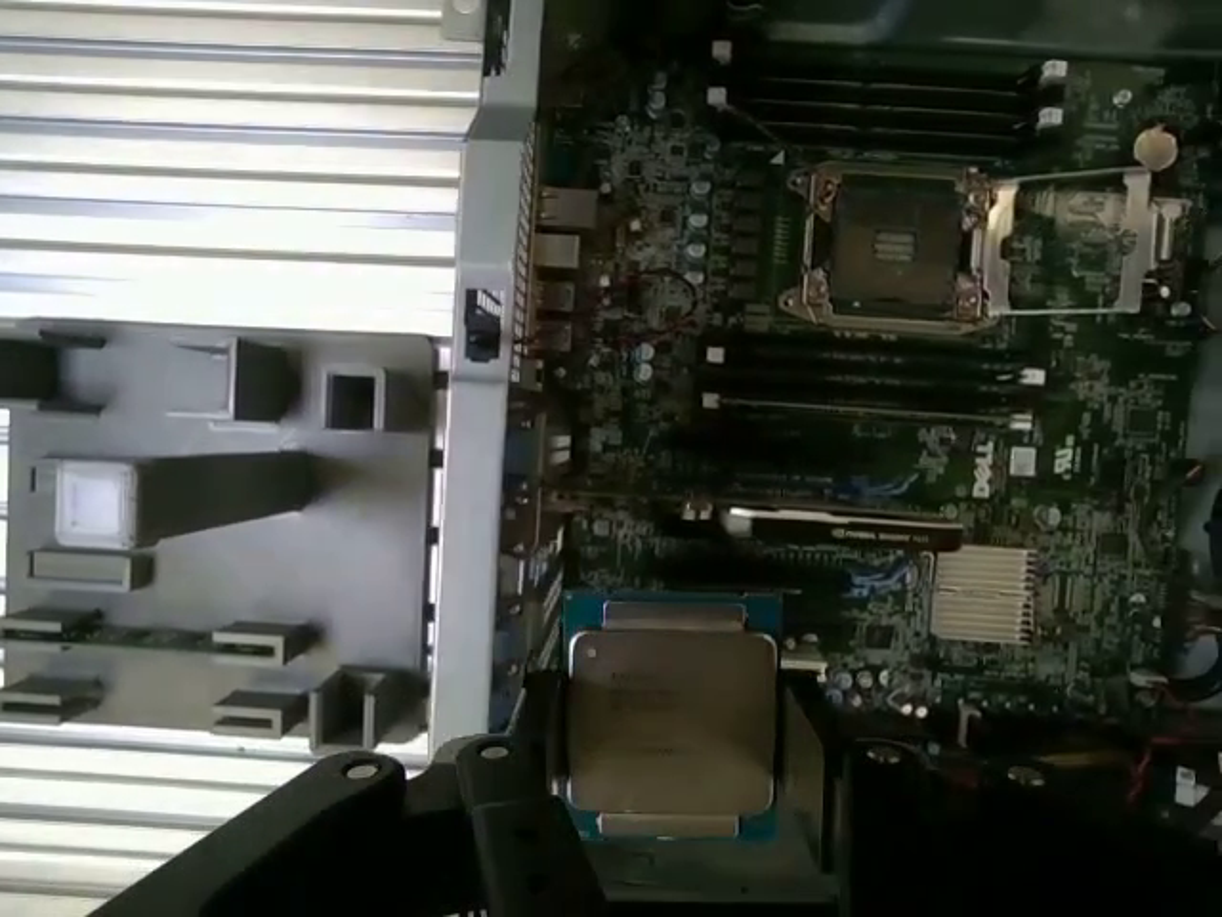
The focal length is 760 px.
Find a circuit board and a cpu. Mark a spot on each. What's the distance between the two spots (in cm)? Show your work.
Circuit board: pixel (650, 344), depth ≈ 34.7 cm
Cpu: pixel (669, 723), depth ≈ 15.6 cm
Difference in the image plane ≈ 10.9 cm
Depth difference = 34.7 − 15.6 = 19.1 cm
Straight-line distance = √(difference in the image plane² + depth difference²) = √(10.9² + 19.1²) = 22.0 cm
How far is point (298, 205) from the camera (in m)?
0.380
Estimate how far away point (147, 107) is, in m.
0.381
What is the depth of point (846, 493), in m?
0.355
